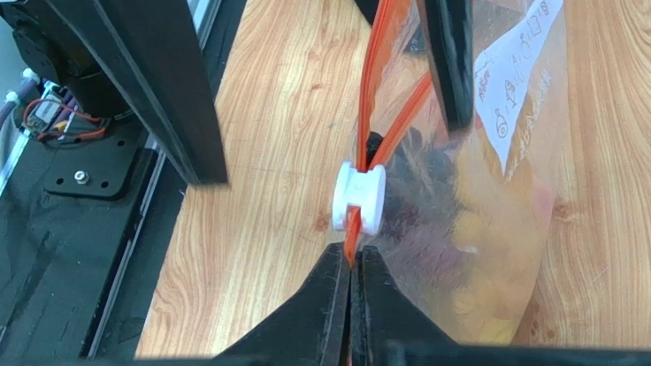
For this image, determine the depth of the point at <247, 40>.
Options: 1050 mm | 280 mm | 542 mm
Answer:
542 mm
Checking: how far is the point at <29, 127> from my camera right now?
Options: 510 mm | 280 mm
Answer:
510 mm
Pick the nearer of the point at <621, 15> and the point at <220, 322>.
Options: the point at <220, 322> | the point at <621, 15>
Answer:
the point at <220, 322>
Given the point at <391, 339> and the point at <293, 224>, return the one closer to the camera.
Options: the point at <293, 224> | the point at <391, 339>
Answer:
the point at <391, 339>
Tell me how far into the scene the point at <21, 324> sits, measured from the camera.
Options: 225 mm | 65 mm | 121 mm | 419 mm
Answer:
419 mm
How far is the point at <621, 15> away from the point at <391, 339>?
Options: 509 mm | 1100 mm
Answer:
509 mm
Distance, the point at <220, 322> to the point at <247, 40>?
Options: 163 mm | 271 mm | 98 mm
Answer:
271 mm
